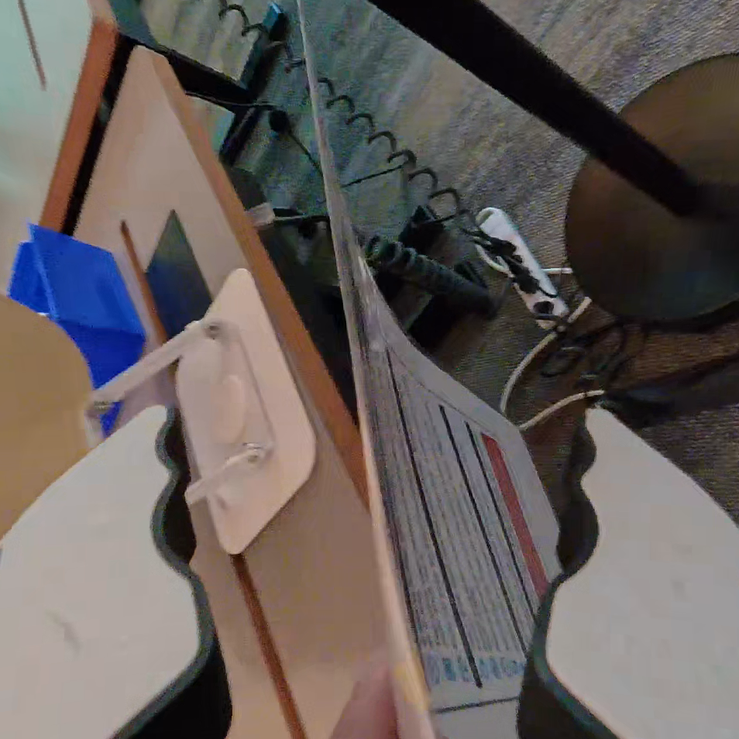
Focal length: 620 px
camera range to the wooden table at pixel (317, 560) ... 45.7 cm.
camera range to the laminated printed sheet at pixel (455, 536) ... 20.7 cm.
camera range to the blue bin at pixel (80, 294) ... 74.1 cm.
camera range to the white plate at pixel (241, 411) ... 54.6 cm.
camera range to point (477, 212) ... 133.5 cm.
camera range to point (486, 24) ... 61.0 cm.
